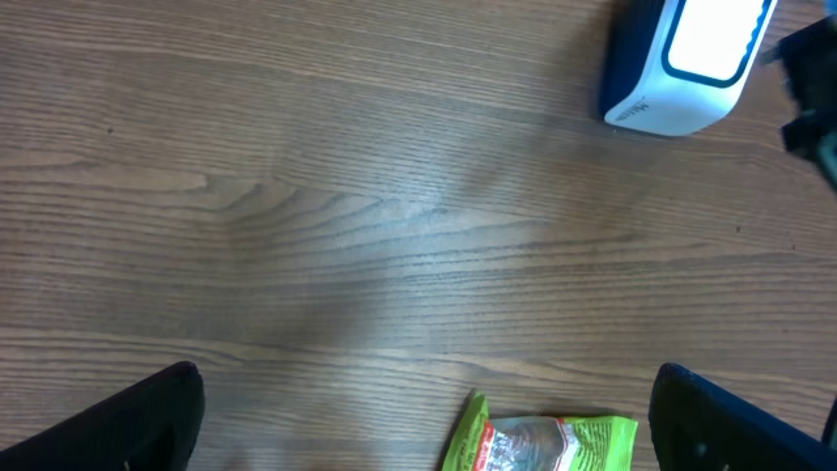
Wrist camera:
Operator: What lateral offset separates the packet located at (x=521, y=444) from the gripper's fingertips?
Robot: Right: 86 mm.
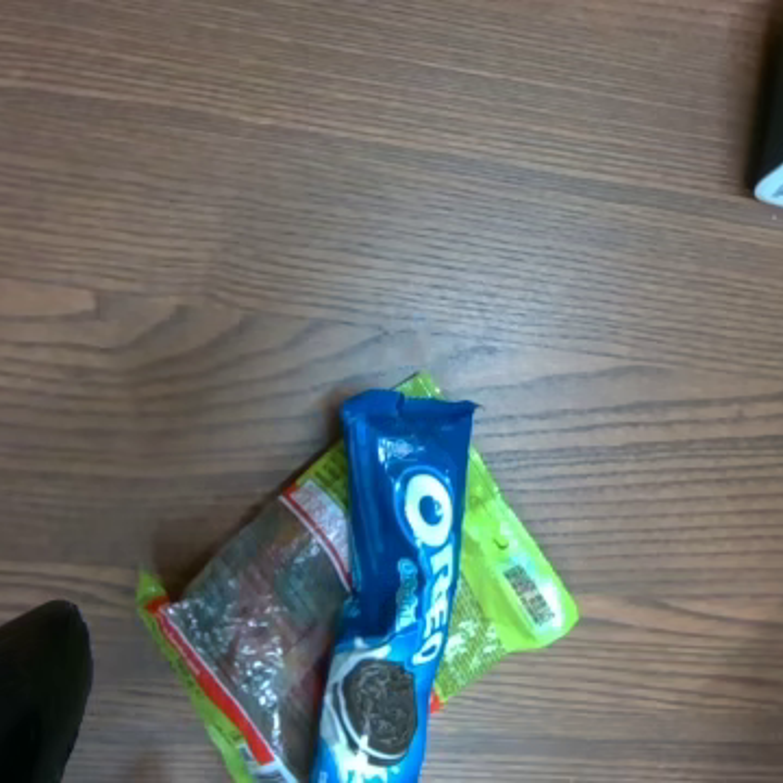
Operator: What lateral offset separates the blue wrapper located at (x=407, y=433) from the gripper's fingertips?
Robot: Left: 18 mm.
